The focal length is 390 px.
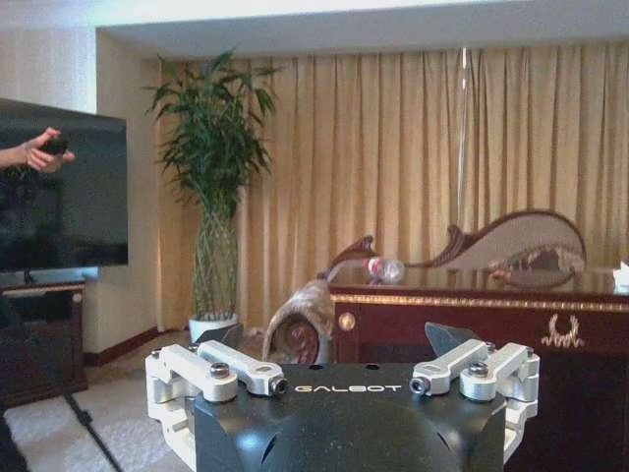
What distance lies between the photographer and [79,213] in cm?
227.7

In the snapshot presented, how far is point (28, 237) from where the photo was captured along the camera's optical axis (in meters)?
2.09

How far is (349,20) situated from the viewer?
2494 mm

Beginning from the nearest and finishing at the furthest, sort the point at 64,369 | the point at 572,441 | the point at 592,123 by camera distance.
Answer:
1. the point at 572,441
2. the point at 64,369
3. the point at 592,123

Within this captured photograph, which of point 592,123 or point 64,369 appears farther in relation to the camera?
point 592,123

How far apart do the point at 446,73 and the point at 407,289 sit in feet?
8.47

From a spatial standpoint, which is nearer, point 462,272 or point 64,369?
point 462,272

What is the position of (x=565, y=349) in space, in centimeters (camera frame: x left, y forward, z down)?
(-61.8, 95.6, 26.9)

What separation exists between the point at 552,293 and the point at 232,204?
2.18m

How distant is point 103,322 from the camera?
2.64 meters

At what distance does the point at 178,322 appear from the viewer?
334.9 centimetres

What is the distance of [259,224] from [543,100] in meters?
2.42

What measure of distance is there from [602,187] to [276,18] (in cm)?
267.5

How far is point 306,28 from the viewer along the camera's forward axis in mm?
2601

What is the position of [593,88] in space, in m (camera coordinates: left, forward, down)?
(-2.084, 2.898, -1.161)

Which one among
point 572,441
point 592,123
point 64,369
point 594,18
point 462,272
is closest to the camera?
point 572,441

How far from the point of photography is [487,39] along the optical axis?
2.81 meters

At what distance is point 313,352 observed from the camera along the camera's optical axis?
5.679 feet

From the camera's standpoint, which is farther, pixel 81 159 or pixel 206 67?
pixel 206 67

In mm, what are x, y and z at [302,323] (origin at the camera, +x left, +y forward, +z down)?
(66, 1714, 361)

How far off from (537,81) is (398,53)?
42.55 inches

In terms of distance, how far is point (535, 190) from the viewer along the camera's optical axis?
297.4 cm

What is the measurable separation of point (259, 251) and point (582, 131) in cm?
267.4
